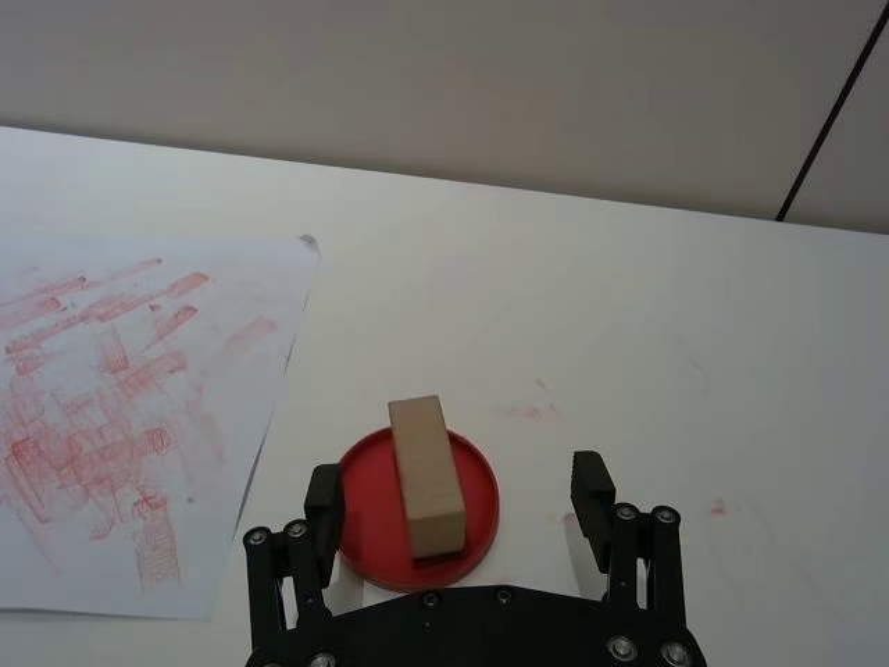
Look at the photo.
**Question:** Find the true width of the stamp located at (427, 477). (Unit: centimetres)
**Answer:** around 1.8cm

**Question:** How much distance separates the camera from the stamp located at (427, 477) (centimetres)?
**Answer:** around 17.6cm

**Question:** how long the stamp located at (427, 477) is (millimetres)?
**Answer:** around 53mm

